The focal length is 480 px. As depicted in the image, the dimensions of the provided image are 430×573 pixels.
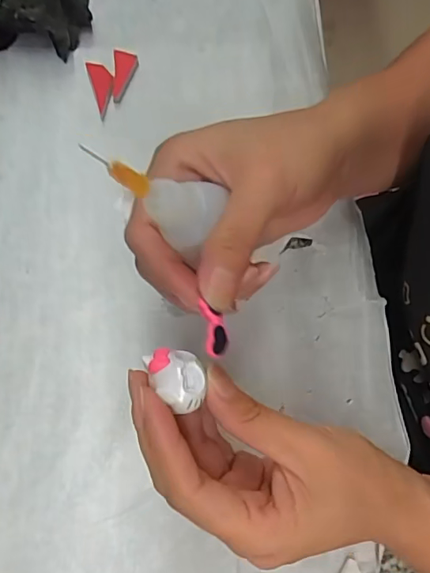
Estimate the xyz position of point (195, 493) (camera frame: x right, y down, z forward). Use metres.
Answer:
(-0.007, 0.071, 0.155)

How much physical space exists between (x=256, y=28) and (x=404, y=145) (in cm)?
14.7

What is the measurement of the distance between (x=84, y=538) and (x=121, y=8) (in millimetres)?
338

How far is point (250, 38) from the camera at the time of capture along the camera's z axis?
1.137 ft

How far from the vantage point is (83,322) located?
0.284 metres

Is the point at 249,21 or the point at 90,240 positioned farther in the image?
the point at 249,21

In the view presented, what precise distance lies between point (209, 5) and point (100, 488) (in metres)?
0.321

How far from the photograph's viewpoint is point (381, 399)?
0.883ft

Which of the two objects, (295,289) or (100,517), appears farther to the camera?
(295,289)

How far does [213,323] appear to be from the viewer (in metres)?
0.171

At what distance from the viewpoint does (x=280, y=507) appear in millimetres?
167

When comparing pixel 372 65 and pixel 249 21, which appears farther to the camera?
pixel 372 65

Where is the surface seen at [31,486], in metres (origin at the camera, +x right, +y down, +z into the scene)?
(-0.102, 0.112, 0.255)

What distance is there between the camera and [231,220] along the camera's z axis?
184 mm

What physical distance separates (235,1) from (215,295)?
0.853 ft

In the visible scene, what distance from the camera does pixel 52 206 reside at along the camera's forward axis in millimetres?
311

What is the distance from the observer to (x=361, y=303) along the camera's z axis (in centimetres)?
28.7

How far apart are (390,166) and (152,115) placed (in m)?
0.155

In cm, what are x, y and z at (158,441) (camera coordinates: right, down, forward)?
(-1.9, 5.3, 15.9)

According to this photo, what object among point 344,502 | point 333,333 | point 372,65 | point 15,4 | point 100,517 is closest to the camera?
point 344,502

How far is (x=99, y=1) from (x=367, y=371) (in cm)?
30.0

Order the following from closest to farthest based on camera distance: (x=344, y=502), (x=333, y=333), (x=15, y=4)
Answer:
(x=344, y=502) < (x=333, y=333) < (x=15, y=4)

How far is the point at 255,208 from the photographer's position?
18.5 cm
